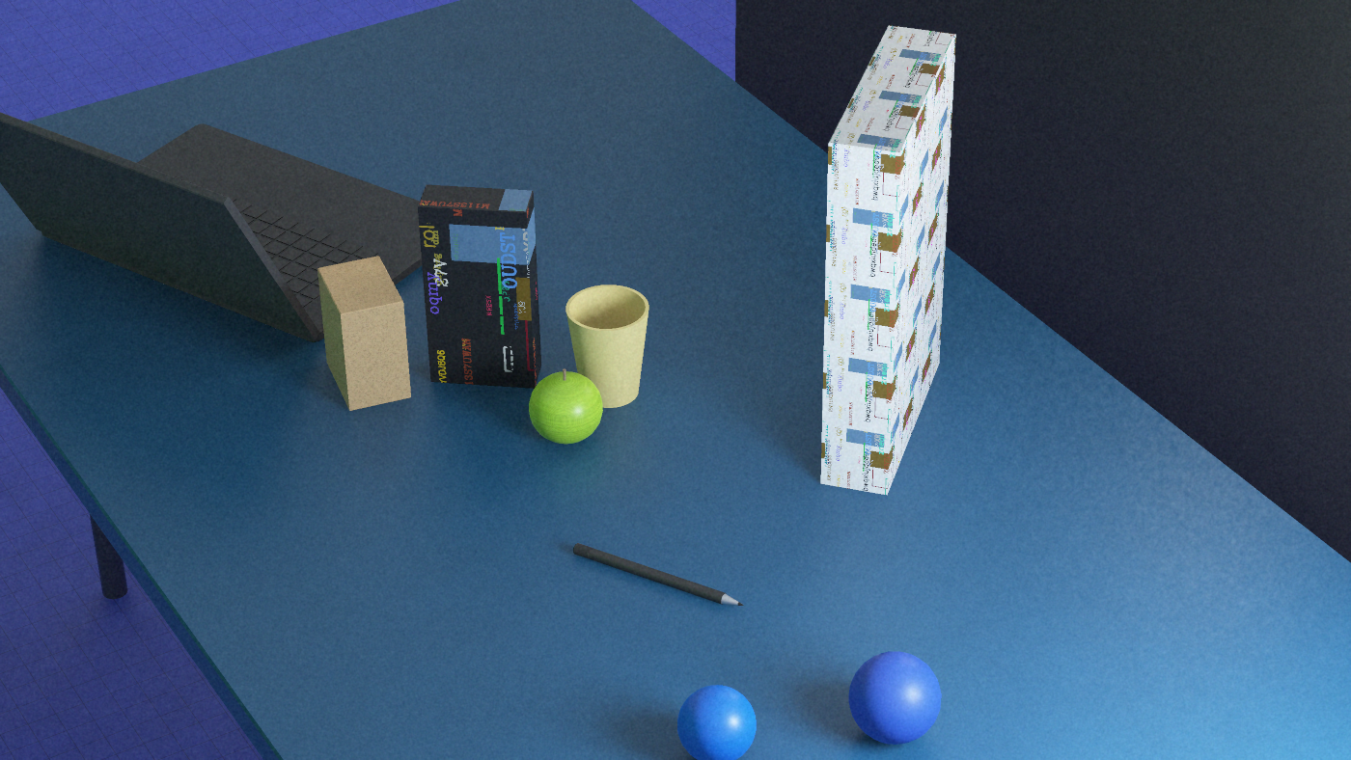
Camera distance of the point at 122,244?
[A] 5.2 ft
[B] 8.3 ft
[C] 3.3 ft
[D] 2.0 ft
Answer: [B] 8.3 ft
Need depth of the laptop at 206,223 from the camera.
[A] 3.6 ft
[B] 7.8 ft
Answer: [B] 7.8 ft
What is the distance between the camera and the box at 885,257?
[A] 7.1 ft
[B] 10.9 ft
[C] 4.6 ft
Answer: [A] 7.1 ft
What is the distance between the camera and the pen at 653,575?
[A] 3.7 ft
[B] 7.2 ft
Answer: [B] 7.2 ft
